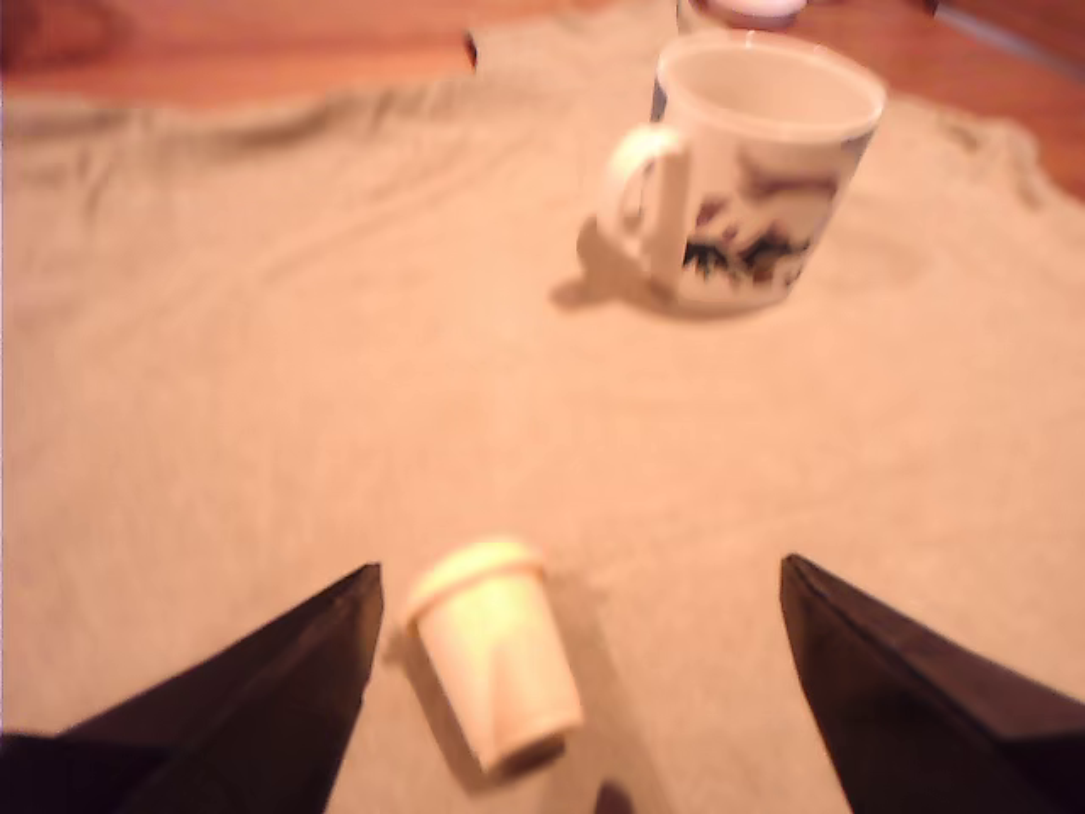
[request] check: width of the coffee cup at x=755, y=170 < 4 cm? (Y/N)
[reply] N
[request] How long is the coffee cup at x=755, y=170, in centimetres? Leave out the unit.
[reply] 11.1
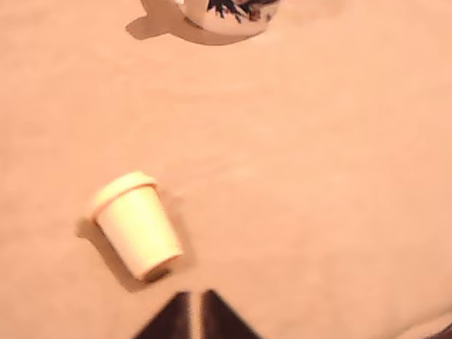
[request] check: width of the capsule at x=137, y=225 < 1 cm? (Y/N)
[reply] N
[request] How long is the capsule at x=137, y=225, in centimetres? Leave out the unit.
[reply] 4.5
